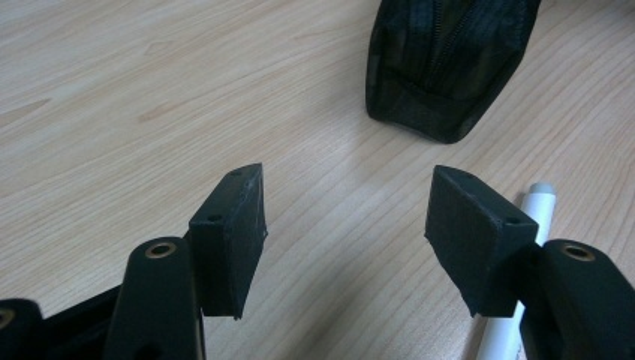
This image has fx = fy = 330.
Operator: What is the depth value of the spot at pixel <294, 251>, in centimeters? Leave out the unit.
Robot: 14.7
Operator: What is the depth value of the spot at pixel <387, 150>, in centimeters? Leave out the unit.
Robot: 17.7
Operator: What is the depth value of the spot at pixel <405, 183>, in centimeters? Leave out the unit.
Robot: 16.6
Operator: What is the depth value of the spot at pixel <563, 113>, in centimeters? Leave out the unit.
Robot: 19.3
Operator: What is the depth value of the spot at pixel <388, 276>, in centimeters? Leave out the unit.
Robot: 14.1
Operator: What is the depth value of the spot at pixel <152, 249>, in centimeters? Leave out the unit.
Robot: 6.9
